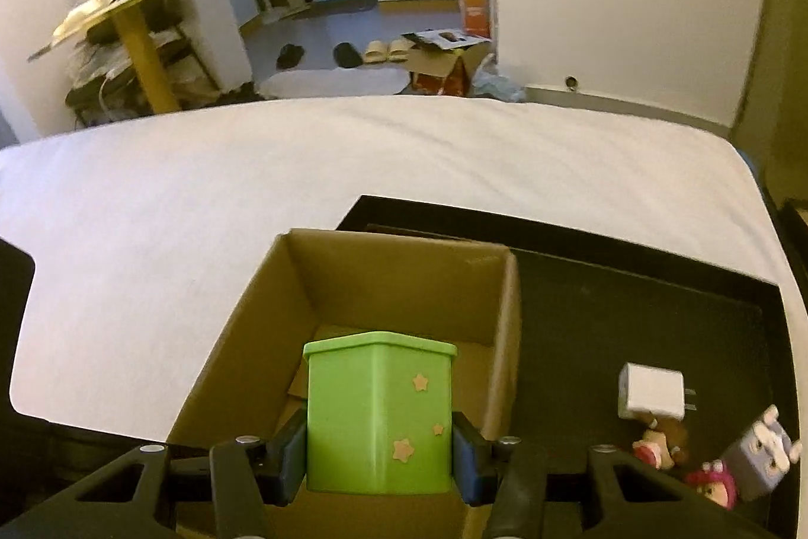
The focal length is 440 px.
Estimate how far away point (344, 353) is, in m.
0.12
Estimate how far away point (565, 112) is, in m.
0.51
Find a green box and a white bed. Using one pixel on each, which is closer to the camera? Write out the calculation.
Green box: pixel (380, 415), depth ≈ 11.1 cm
White bed: pixel (248, 172), depth ≈ 52.4 cm
Comparison: 11.1 < 52.4
Closer: green box
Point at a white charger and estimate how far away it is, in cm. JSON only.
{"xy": [651, 400], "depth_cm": 25.6}
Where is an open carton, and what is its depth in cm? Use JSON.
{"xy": [506, 338], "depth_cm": 22.0}
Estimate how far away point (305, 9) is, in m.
2.58
